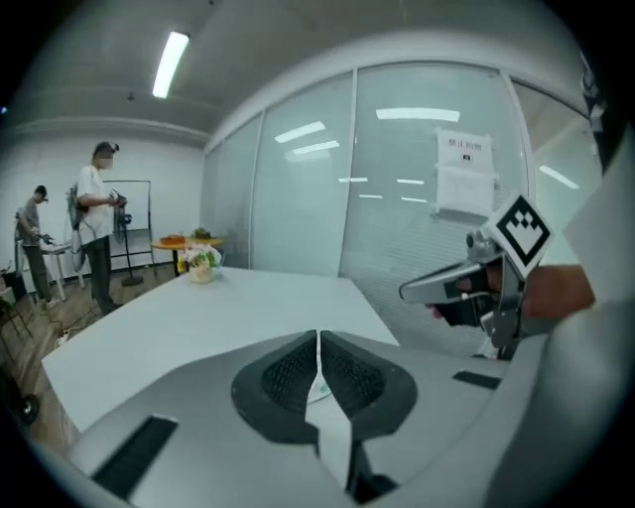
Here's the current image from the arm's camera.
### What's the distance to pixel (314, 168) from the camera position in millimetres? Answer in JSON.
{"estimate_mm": 1061}

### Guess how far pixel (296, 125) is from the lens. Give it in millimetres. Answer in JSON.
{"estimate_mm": 1095}

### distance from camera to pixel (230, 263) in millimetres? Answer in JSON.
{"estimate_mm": 2100}

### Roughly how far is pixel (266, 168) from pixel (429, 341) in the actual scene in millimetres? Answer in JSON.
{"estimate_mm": 1979}

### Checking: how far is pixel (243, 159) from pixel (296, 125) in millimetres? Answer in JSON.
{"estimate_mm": 915}

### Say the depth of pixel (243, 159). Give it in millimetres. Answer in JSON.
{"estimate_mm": 1611}

